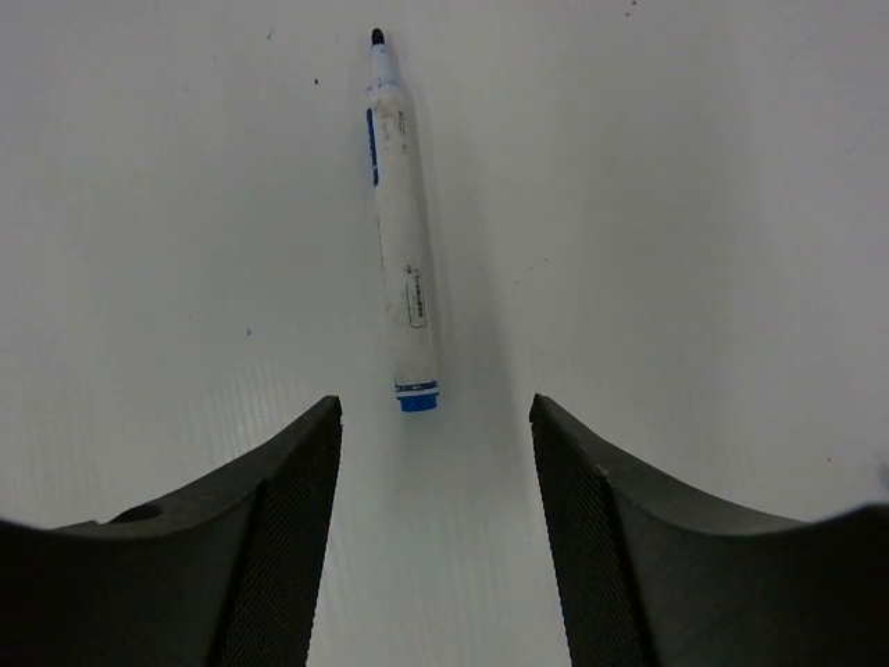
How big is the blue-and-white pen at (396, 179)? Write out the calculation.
True size ≈ 13.9 cm
Edges: (382, 33), (419, 411)
Size in pixels = √((419 − 382)² + (411 − 33)²) = 380 px
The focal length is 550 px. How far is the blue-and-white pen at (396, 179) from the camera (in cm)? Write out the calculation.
Depth = focal length × true size / size in pixels = 550 × 13.9 / 380 = 20.1 cm
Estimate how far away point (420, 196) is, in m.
0.201
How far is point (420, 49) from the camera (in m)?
0.203
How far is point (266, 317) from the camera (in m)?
0.200
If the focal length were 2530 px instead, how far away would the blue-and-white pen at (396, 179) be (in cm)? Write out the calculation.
Depth = focal length × true size / size in pixels = 2530 × 13.9 / 380 = 92.5 cm
